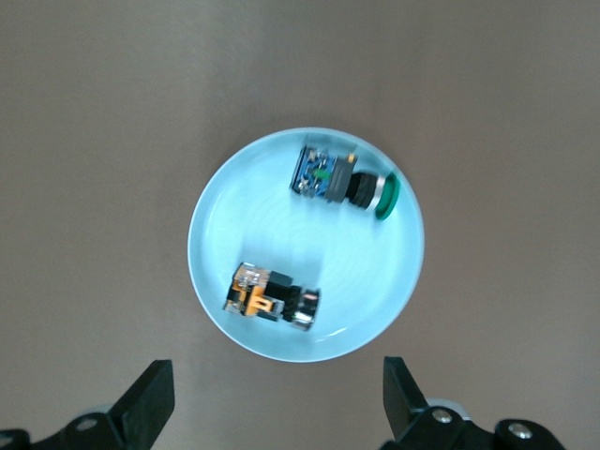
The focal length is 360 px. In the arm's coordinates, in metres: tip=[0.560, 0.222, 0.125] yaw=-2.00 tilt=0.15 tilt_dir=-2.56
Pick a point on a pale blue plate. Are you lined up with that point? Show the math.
Pale blue plate: pixel (363, 260)
Going straight down, the gripper lands at: (270, 291)
Error right in the image ≈ 0.080 m
Error up in the image ≈ 0.011 m
Image right, in the arm's axes = (cos(yaw), sin(yaw)) = (cos(-2.00), sin(-2.00)) = (-0.416, -0.909)
Image up, in the arm's axes = (-sin(yaw), cos(yaw)) = (0.909, -0.416)
Move = error right × image right + error up × image up = 0.080 × (-0.416, -0.909) + 0.011 × (0.909, -0.416) = (-0.023, -0.077) m
Goal = tip + move = (0.560, 0.222) + (-0.023, -0.077) = (0.537, 0.145) m
Distance to move = √((-0.023)² + (-0.077)²) = 0.080 m
Lined up (within 0.02 m)? 0.080 ≥ 0.02, so no
